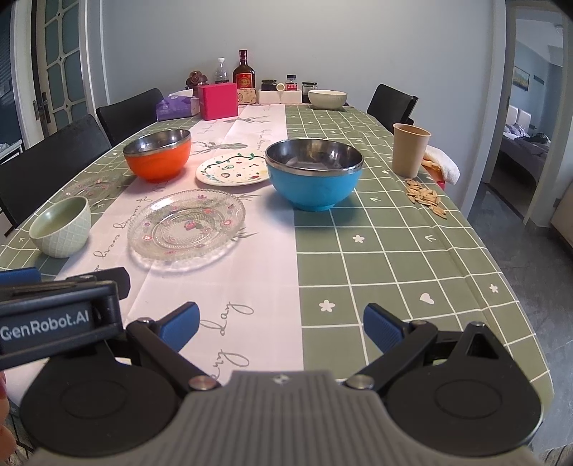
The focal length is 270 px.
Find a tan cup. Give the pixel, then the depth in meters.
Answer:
(409,148), 0.412 meters

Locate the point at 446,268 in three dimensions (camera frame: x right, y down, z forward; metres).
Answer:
(0.181, 0.030, 0.257)

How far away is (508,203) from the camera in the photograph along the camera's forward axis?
6.256 ft

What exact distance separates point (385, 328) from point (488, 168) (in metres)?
3.123

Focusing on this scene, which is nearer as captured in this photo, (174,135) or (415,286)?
(415,286)

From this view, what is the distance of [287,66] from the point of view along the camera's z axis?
1.004m

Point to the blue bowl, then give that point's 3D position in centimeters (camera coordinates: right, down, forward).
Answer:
(315, 173), at (3.6, -7.3, 28.5)

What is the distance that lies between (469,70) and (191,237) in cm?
149.8

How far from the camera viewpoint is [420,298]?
22.6 centimetres

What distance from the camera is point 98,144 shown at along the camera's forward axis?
603 mm

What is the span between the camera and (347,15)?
841mm

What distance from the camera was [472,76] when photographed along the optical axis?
924 mm

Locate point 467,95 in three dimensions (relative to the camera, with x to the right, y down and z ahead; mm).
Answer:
(959, -757, 992)

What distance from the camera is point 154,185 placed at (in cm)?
42.2

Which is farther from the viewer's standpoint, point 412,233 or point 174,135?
point 174,135

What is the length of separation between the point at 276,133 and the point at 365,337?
564 mm

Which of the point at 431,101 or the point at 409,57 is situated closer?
the point at 409,57

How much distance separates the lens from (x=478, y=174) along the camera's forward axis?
4.064 ft

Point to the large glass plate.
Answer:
(186, 223)

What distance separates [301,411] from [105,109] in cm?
95.7
